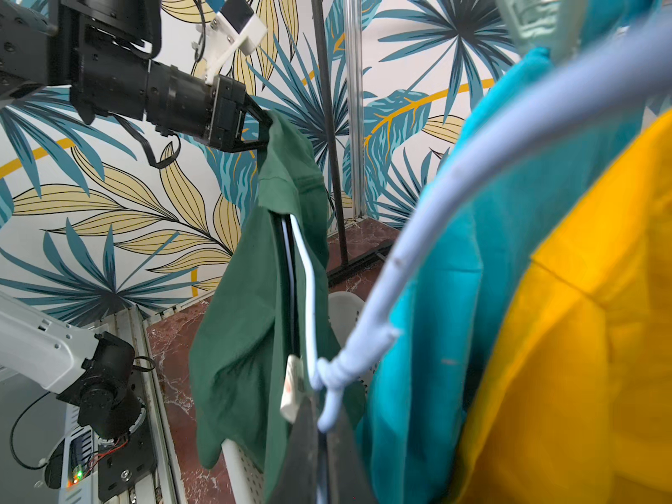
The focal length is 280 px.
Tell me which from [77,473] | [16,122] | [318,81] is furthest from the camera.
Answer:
[318,81]

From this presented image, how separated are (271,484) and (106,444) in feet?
1.36

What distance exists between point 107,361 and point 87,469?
0.17 metres

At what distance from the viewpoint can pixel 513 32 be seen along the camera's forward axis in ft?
0.37

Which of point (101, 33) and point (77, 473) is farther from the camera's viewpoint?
point (77, 473)

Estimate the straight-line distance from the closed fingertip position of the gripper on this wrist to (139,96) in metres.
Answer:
0.30

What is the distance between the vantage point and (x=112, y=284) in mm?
636

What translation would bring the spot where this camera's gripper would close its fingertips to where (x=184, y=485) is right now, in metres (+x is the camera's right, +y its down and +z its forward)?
(-0.206, 0.253, 0.288)

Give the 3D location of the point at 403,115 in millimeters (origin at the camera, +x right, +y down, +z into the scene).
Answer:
(178, -340, 764)

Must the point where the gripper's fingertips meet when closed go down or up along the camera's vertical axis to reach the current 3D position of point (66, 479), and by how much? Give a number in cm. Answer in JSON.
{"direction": "down", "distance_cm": 25.7}

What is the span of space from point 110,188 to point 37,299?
0.883 feet

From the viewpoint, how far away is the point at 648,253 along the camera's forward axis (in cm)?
8.9

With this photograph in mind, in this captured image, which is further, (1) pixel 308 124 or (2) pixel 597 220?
(1) pixel 308 124

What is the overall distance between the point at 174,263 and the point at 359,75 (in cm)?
70.8

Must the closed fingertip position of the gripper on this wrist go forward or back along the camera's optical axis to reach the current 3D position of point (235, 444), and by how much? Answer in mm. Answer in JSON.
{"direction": "forward", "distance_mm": 223}

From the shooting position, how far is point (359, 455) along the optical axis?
70 mm

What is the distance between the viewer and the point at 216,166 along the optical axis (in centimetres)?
68.4

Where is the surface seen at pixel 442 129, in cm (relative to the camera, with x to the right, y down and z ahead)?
(25.4, -27.5, 69.5)

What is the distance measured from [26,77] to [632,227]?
370mm

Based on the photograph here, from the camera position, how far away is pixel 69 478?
1.280 ft

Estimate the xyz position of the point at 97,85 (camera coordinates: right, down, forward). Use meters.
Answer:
(-0.210, -0.136, 0.233)

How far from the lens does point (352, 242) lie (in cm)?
85.2

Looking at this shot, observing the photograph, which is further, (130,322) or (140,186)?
(130,322)

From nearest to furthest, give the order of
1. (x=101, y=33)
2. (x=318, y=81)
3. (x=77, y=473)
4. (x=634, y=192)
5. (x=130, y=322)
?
(x=634, y=192), (x=101, y=33), (x=77, y=473), (x=130, y=322), (x=318, y=81)

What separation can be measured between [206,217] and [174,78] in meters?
0.49

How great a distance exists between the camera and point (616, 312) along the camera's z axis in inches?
3.72

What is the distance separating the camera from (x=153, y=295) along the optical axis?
0.71 metres
